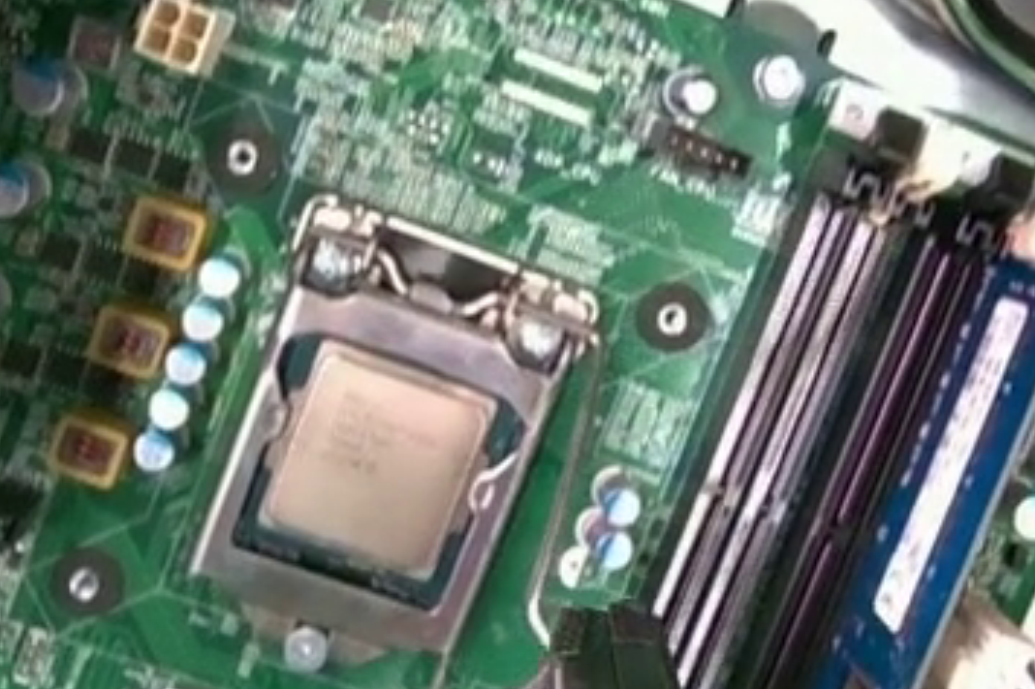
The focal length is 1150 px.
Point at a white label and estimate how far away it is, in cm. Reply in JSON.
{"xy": [998, 341], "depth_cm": 17.8}
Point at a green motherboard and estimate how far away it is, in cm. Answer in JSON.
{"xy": [56, 135], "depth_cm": 18.3}
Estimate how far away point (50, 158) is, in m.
0.184
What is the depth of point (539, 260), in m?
0.192
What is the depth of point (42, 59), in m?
0.182
